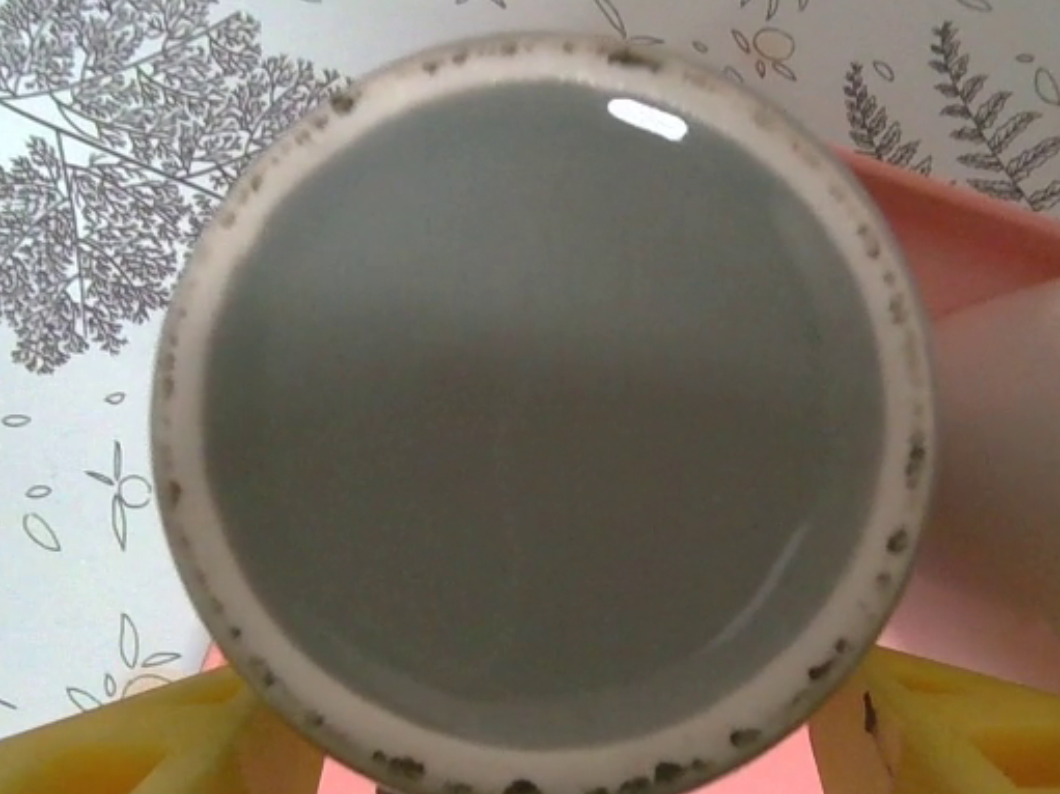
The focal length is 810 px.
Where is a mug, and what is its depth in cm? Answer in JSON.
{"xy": [544, 407], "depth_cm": 5.8}
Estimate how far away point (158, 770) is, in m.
0.065
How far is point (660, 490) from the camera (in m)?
0.058
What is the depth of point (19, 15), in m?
0.172
